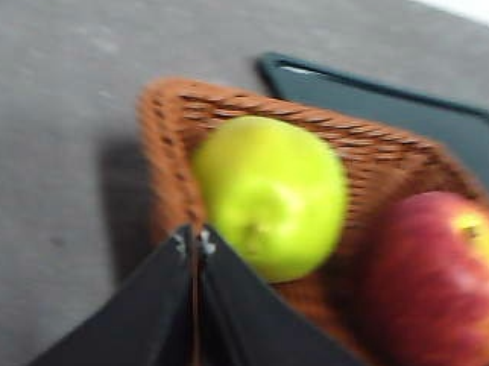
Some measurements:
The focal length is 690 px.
Must the end effector translate rightward to align with the apple at (448,280)? Write 1 for yes and 0 for no. 1
How far is the green fruit at (272,196) from the end effector fingertips? 0.133 meters.
How much up or down, in gripper terms, separates the jaws' aim from the apple at (448,280)? 0.084 meters down.
The apple at (448,280): how far in front of the fingers, along the direction the hand points? 0.113 meters.
